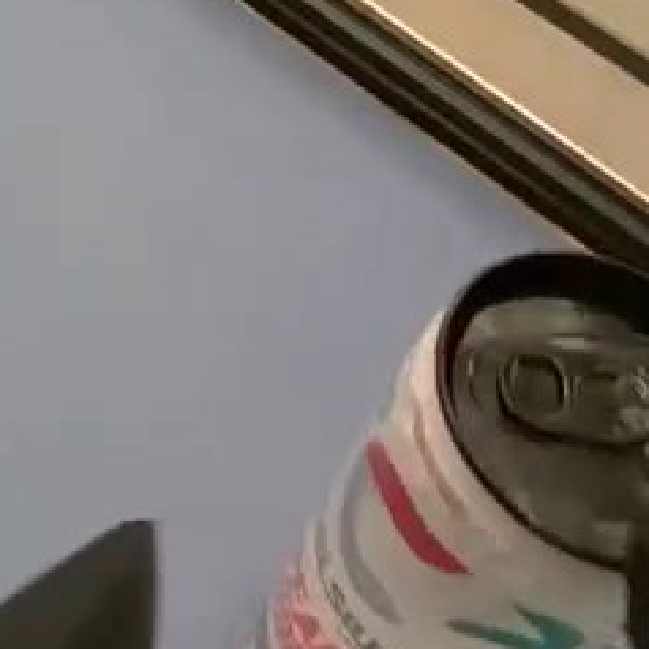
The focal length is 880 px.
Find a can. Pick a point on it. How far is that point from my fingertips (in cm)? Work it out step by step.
Where the fingertips would meet: at (418, 562), depth ~ 10.9 cm
Can: at (574, 426), depth ~ 13.4 cm
Forward = object depth - fingertip depth = 13.4 - 10.9 = 2.5 cm
Right of the fingertips ~ 2.6 cm
Down from the fingertips ~ -1.6 cm
Straight-line distance = sqrt(forward**2 + right**2 + down**2) = sqrt(2.5**2 + 2.6**2 + (-1.6)**2) = 3.9 cm
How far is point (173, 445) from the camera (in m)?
0.276
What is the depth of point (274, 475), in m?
0.279
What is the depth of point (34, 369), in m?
0.275
